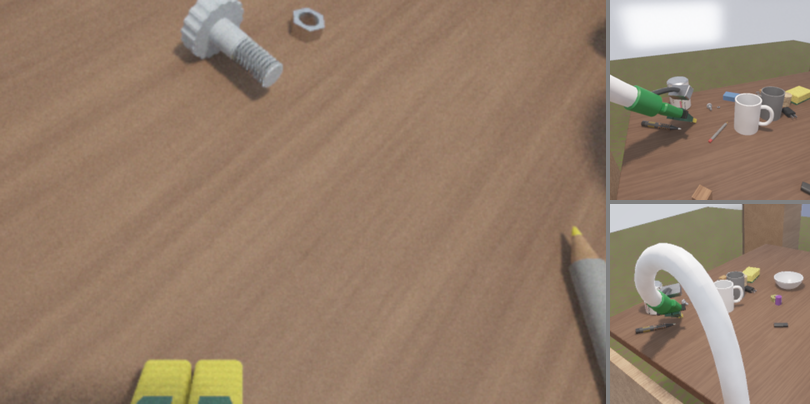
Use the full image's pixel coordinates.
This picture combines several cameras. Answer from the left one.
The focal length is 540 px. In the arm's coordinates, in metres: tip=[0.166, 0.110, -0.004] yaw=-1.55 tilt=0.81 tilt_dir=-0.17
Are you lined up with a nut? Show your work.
Nut: at (308, 21)
Where the gripper would land, going straight down: (190, 397)
Offset right in the picture ≈ 0.030 m
Offset up in the picture ≈ 0.115 m
Picture right, in the arm's axes = (cos(yaw), sin(yaw)) = (cos(-1.55), sin(-1.55)) = (0.021, -1.000)
Picture up, in the arm's axes = (-sin(yaw), cos(yaw)) = (1.000, 0.021)
Move = offset right · picture right + offset up · picture up = 0.030 · (0.021, -1.000) + 0.115 · (1.000, 0.021) = (0.116, -0.028) m
Target = tip + move = (0.166, 0.110) + (0.116, -0.028) = (0.282, 0.082) m
Length of the move = √(0.116² + (-0.028)²) = 0.119 m
Lined up (within 0.02 m)? 0.119 ≥ 0.02, so no
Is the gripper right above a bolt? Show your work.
Bolt: at (221, 31)
Where the gripper would land, going straight down: (190, 397)
Offset right in the picture ≈ 0.002 m
Offset up in the picture ≈ 0.091 m
Picture right, in the arm's axes = (cos(yaw), sin(yaw)) = (cos(-1.55), sin(-1.55)) = (0.021, -1.000)
Picture up, in the arm's axes = (-sin(yaw), cos(yaw)) = (1.000, 0.021)
Move = offset right · picture right + offset up · picture up = 0.002 · (0.021, -1.000) + 0.091 · (1.000, 0.021) = (0.091, 0.000) m
Target = tip + move = (0.166, 0.110) + (0.091, 0.000) = (0.257, 0.110) m
Length of the move = √(0.091² + 0.000²) = 0.091 m
Lined up (within 0.02 m)? 0.091 ≥ 0.02, so no
